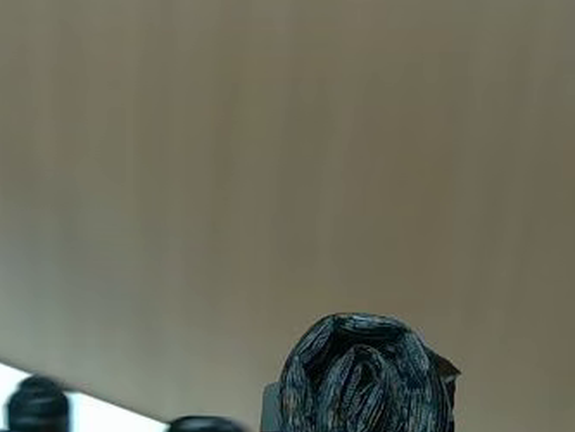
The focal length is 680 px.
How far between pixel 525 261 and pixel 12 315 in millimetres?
473

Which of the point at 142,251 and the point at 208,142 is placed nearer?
the point at 208,142

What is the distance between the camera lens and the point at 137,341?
1.999ft

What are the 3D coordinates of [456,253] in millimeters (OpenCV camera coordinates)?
(117, 25, 464)

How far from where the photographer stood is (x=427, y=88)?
437 mm

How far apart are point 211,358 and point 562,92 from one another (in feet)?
1.152

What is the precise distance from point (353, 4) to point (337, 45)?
0.029 meters

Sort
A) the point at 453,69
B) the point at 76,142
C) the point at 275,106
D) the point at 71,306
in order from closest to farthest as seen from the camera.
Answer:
the point at 453,69 → the point at 275,106 → the point at 76,142 → the point at 71,306

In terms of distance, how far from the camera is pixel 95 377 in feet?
2.109

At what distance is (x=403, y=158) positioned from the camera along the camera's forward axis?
0.459 meters

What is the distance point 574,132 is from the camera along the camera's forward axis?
1.336 ft

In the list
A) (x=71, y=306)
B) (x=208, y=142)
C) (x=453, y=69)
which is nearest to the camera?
(x=453, y=69)

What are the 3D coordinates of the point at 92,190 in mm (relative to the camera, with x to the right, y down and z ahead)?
(-161, -21, 579)

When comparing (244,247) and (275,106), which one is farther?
(244,247)

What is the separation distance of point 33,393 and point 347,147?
248 mm

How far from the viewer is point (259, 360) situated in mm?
562

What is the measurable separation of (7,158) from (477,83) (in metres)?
0.408

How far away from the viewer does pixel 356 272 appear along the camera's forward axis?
0.501m

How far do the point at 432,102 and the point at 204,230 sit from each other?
21.0 centimetres

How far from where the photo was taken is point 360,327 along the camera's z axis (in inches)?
5.67

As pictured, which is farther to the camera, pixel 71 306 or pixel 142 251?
pixel 71 306

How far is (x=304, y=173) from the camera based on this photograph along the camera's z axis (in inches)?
19.43

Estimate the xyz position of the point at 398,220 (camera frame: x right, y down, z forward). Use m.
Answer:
(0.078, 0.003, 0.475)
